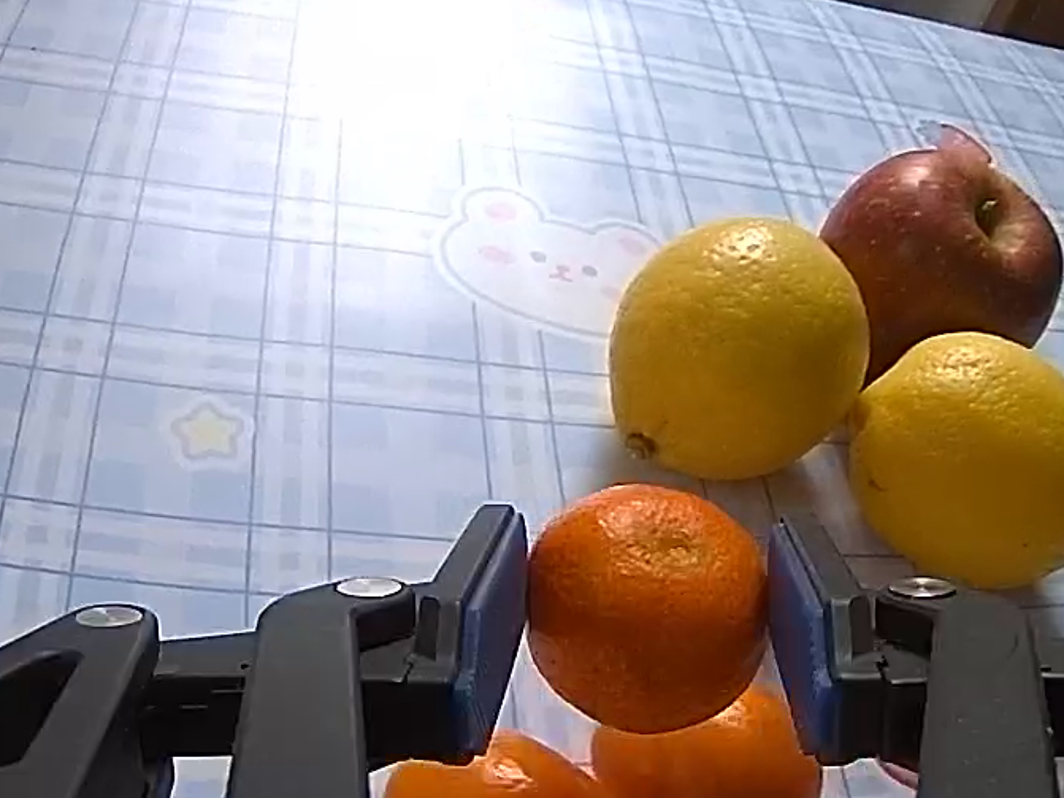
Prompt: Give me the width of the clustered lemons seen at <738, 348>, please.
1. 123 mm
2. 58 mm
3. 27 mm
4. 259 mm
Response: 2

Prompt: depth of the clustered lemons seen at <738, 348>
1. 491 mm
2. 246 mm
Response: 2

